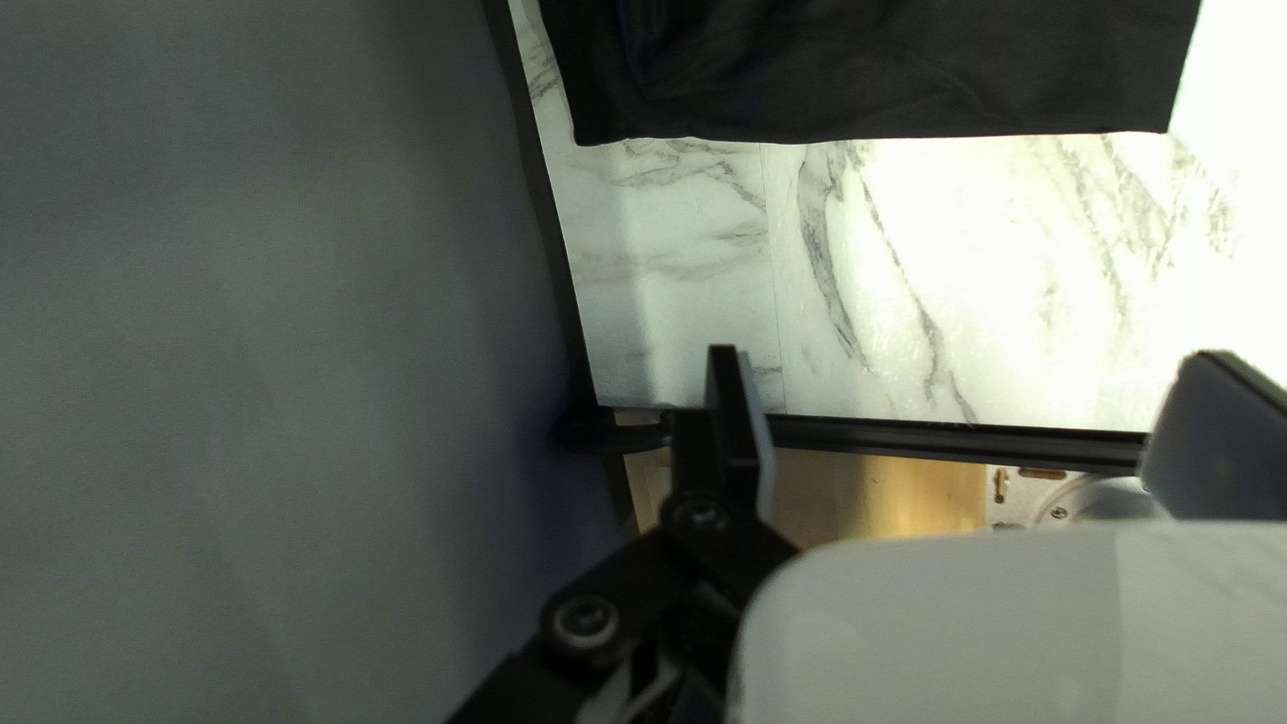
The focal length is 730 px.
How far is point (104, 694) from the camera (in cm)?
29.8
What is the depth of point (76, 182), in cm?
28.1
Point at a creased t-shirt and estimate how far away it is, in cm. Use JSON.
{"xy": [775, 71], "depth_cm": 42.1}
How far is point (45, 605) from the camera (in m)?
0.278
